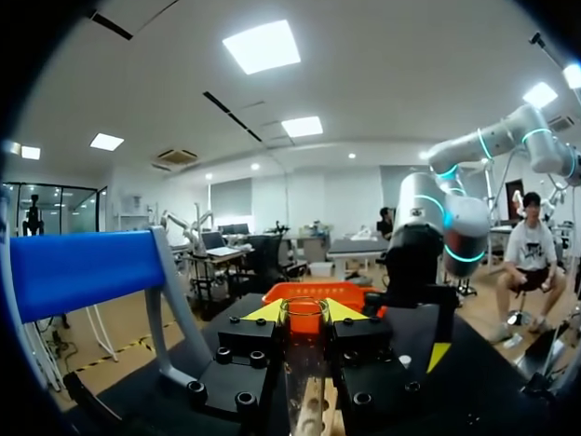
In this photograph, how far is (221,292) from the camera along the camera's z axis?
2313 millimetres

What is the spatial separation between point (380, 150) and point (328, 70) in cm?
265.7

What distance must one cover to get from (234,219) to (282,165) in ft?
7.311

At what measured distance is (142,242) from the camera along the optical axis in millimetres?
184

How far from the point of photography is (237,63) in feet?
4.893

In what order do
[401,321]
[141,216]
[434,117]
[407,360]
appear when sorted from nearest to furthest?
[407,360]
[401,321]
[434,117]
[141,216]

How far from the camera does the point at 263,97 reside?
7.125ft

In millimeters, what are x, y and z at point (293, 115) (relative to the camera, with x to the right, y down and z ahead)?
(29, -1539, 2677)

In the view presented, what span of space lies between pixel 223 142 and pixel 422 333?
380.9 cm

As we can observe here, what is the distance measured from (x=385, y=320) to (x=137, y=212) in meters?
4.874

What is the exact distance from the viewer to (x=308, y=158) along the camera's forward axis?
4518mm

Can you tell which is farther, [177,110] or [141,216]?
[141,216]

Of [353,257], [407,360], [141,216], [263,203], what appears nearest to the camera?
[407,360]

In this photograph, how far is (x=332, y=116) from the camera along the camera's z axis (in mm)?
2742

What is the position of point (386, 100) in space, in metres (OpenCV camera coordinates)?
(1.280, -1.640, 2.127)

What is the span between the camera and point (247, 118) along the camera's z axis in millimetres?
2675

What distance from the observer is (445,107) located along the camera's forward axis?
1.921 metres

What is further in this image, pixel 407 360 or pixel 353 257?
pixel 353 257

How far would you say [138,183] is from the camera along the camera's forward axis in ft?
11.908

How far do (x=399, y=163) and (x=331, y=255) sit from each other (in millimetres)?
4292

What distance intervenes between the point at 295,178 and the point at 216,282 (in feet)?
12.393

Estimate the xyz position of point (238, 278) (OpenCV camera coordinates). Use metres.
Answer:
(-0.454, 0.516, 1.626)

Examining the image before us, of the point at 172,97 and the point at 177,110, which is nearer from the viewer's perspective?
the point at 172,97
